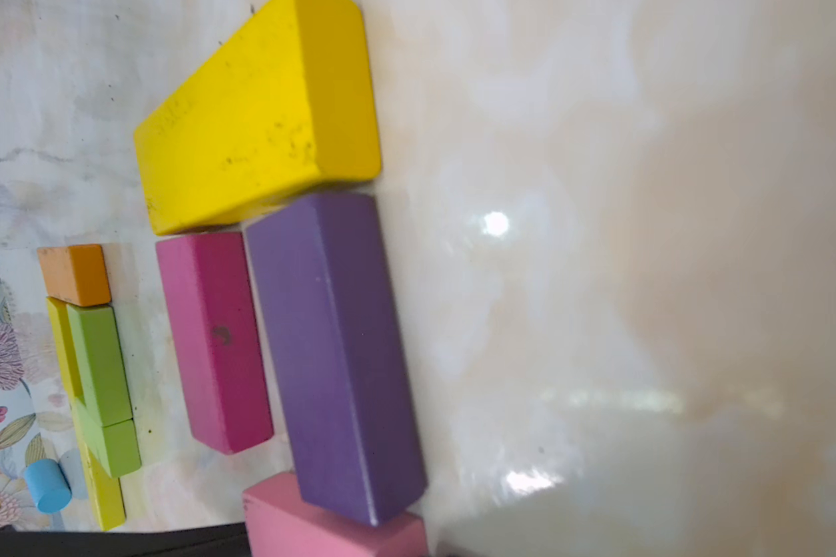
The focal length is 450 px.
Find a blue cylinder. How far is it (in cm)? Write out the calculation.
Pixel: (46, 482)
Opposite edges: (36, 461), (59, 510)
Apparent span = √((59 − 36)² + (510 − 461)²) = 54 px
Actual span ≈ 6.0 cm
Depth = focal length × actual span ÷ apparent span = 450 × 6.0 ÷ 54 = 50.0 cm
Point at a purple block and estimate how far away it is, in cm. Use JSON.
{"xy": [318, 255], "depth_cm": 8.3}
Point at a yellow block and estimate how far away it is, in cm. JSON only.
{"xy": [264, 130], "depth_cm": 8.7}
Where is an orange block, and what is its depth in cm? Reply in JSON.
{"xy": [73, 266], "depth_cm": 22.5}
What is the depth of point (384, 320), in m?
0.090
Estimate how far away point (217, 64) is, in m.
0.094
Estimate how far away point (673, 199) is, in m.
0.058
